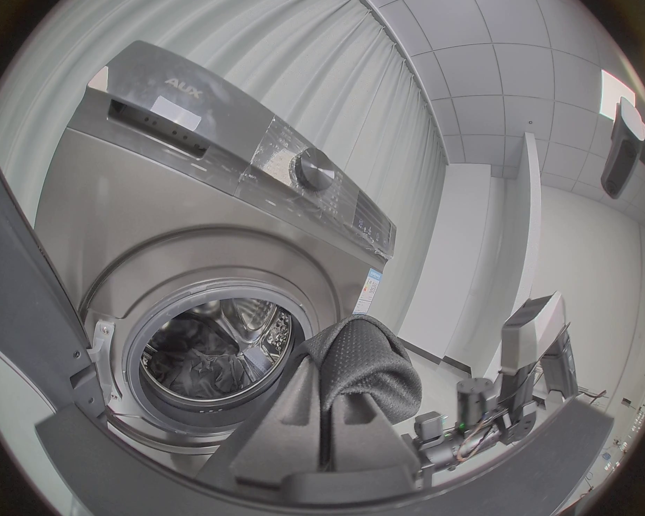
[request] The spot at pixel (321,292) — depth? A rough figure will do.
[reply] The spot at pixel (321,292) sits about 0.3 m away.
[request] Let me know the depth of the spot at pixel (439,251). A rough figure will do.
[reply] Around 2.3 m.
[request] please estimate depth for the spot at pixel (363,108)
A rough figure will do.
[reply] It's 1.0 m away.
